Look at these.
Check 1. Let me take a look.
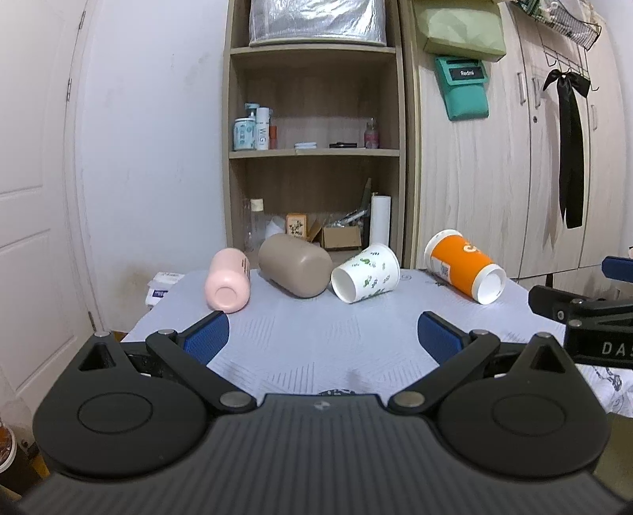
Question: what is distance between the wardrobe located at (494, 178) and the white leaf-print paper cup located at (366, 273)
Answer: around 57.3 cm

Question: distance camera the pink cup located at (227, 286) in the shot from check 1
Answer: around 34.5 cm

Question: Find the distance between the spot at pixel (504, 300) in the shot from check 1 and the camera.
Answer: around 38.2 cm

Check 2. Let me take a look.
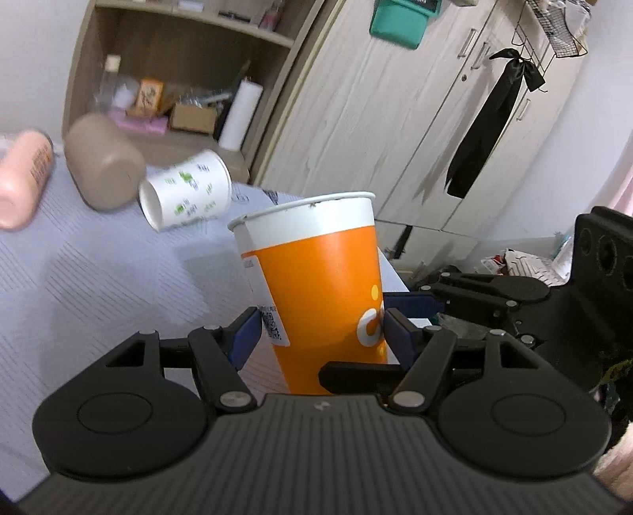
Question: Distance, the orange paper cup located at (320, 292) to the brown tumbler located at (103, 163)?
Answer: around 22.8 cm

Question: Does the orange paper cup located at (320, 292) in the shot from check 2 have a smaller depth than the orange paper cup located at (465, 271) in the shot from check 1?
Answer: yes

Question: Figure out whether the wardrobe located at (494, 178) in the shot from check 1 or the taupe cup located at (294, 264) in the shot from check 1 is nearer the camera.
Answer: the taupe cup

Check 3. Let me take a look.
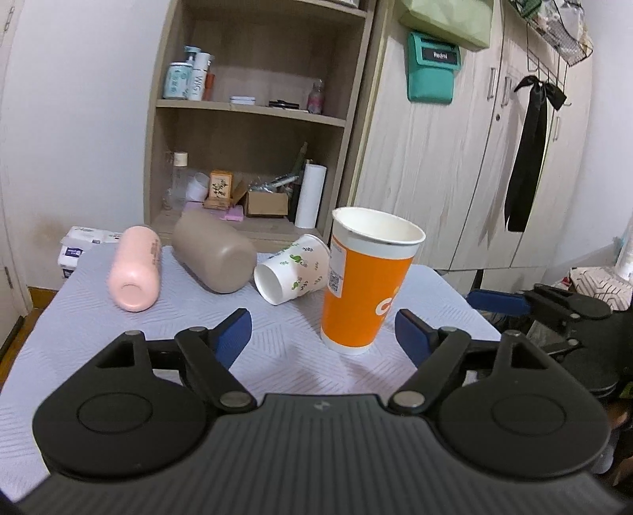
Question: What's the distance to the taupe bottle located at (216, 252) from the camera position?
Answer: around 30.9 cm

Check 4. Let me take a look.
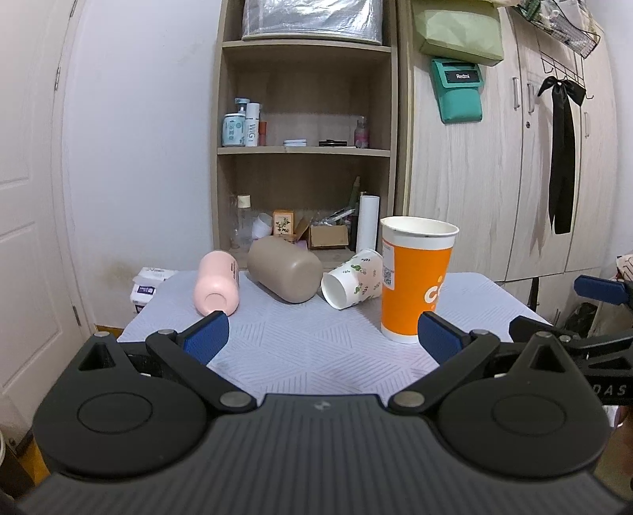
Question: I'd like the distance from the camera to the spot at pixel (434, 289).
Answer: around 29.6 cm

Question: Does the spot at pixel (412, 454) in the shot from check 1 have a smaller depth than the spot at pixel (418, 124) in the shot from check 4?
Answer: yes

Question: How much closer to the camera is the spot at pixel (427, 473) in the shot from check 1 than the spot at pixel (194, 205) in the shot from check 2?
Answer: 22.7 cm

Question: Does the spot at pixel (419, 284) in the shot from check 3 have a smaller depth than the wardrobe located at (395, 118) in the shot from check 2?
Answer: yes

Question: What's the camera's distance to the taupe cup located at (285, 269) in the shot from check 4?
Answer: around 38.1 cm

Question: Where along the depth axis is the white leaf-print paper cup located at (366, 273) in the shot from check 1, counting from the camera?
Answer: around 38.5 cm

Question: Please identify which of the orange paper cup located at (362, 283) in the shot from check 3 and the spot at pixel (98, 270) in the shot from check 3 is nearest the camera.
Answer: the orange paper cup located at (362, 283) in the shot from check 3

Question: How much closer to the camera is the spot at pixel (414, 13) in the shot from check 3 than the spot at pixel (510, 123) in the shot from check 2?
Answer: 38.7 cm

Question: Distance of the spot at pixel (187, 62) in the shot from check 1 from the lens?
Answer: around 95.6 cm

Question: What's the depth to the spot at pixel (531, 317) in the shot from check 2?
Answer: around 13.5 cm

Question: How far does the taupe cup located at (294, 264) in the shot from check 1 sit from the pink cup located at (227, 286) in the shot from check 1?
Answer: around 9.4 cm

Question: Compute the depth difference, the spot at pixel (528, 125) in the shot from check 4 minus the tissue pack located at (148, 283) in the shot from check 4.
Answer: around -19.1 cm

